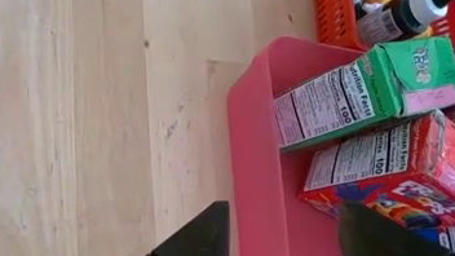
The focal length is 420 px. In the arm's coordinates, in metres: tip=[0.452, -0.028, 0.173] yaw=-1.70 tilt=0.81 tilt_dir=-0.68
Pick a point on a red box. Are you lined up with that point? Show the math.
Red box: pixel (409, 175)
Going straight down, the gripper lands at: (123, 251)
Offset right in the image ≈ 0.132 m
Offset up in the image ≈ 0.040 m
Image right, in the arm's axes = (cos(yaw), sin(yaw)) = (cos(-1.70), sin(-1.70)) = (-0.129, -0.992)
Image up, in the arm's axes = (-sin(yaw), cos(yaw)) = (0.992, -0.129)
Move = offset right · image right + offset up · image up = 0.132 · (-0.129, -0.992) + 0.040 · (0.992, -0.129) = (0.023, -0.136) m
Goal = tip + move = (0.452, -0.028) + (0.023, -0.136) = (0.475, -0.164) m
Distance to move = √(0.023² + (-0.136)²) = 0.138 m
Lined up (within 0.02 m)? 0.138 ≥ 0.02, so no
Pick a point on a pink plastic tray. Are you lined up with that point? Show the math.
Pink plastic tray: pixel (274, 208)
Going straight down, the gripper lands at: (123, 251)
Offset right in the image ≈ 0.074 m
Offset up in the image ≈ 0.024 m
Image right, in the arm's axes = (cos(yaw), sin(yaw)) = (cos(-1.70), sin(-1.70)) = (-0.129, -0.992)
Image up, in the arm's axes = (-sin(yaw), cos(yaw)) = (0.992, -0.129)
Move = offset right · image right + offset up · image up = 0.074 · (-0.129, -0.992) + 0.024 · (0.992, -0.129) = (0.014, -0.077) m
Goal = tip + move = (0.452, -0.028) + (0.014, -0.077) = (0.466, -0.105) m
Distance to move = √(0.014² + (-0.077)²) = 0.078 m
Lined up (within 0.02 m)? 0.078 ≥ 0.02, so no
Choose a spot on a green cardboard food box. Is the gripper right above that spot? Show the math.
Green cardboard food box: pixel (370, 92)
Going straight down, the gripper lands at: (123, 251)
Offset right in the image ≈ 0.103 m
Offset up in the image ≈ 0.083 m
Image right, in the arm's axes = (cos(yaw), sin(yaw)) = (cos(-1.70), sin(-1.70)) = (-0.129, -0.992)
Image up, in the arm's axes = (-sin(yaw), cos(yaw)) = (0.992, -0.129)
Move = offset right · image right + offset up · image up = 0.103 · (-0.129, -0.992) + 0.083 · (0.992, -0.129) = (0.069, -0.113) m
Goal = tip + move = (0.452, -0.028) + (0.069, -0.113) = (0.521, -0.141) m
Distance to move = √(0.069² + (-0.113)²) = 0.132 m
Lined up (within 0.02 m)? 0.132 ≥ 0.02, so no
